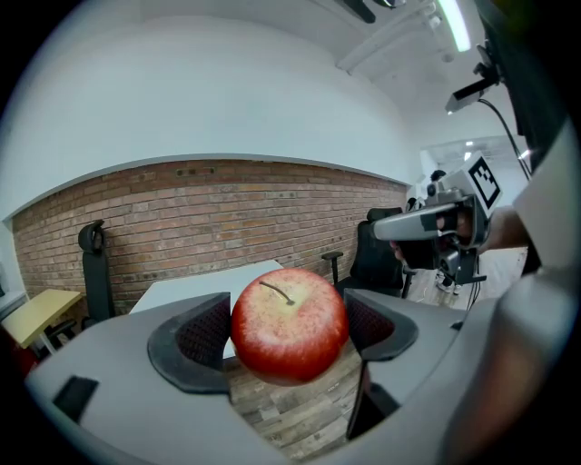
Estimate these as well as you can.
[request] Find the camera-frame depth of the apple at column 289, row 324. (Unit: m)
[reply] Depth: 0.068 m.
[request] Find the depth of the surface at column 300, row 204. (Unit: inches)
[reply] Roughly 39.2 in from the viewpoint.
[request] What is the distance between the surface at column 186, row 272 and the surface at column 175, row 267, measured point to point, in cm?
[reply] Roughly 7.0 cm in a straight line.
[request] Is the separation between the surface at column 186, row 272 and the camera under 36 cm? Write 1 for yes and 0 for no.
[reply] 0
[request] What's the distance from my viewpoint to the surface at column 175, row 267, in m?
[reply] The surface at column 175, row 267 sits about 0.647 m away.
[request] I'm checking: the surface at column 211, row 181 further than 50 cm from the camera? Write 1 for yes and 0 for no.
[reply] 1
